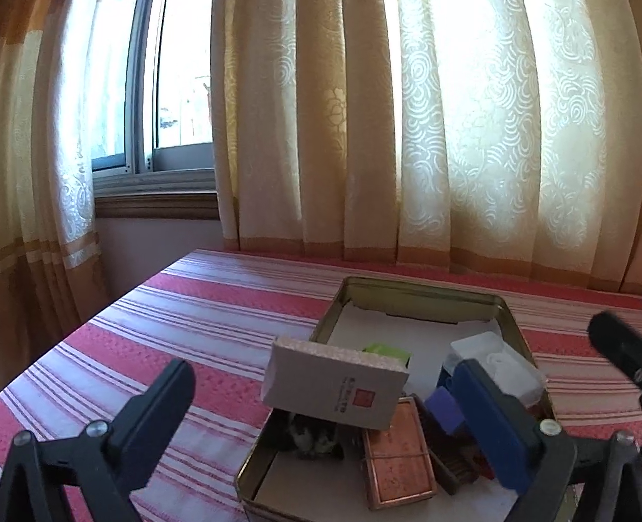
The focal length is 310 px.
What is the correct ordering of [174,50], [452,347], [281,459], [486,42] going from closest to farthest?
1. [281,459]
2. [452,347]
3. [486,42]
4. [174,50]

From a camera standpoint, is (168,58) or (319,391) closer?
(319,391)

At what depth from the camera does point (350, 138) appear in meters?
0.46

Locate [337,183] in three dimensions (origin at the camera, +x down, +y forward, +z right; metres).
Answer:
(-0.128, 0.500, 0.026)

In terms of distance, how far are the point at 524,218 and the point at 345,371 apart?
44.7 cm

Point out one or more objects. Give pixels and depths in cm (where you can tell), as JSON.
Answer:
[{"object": "copper case", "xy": [397, 459], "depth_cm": 15.9}, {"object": "beige box", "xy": [334, 388], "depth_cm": 16.0}, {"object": "gold metal tin", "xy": [412, 289], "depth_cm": 35.7}, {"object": "purple block", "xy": [443, 408], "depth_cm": 19.1}, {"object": "window", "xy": [163, 76]}, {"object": "clear plastic box", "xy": [494, 365]}]

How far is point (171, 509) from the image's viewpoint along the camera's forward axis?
13.8cm

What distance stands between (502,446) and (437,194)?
1.454ft

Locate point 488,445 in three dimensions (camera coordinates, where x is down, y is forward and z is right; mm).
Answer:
(53, 70, 49)

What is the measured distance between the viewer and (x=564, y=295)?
1.427ft

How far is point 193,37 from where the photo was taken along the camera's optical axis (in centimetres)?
62.4

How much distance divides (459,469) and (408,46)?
504 millimetres

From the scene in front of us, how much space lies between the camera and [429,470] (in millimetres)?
152

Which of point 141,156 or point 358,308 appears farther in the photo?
point 141,156

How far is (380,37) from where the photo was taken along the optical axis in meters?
0.38

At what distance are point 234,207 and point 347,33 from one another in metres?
0.37

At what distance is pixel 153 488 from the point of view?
0.15 m

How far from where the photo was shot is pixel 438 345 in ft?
1.04
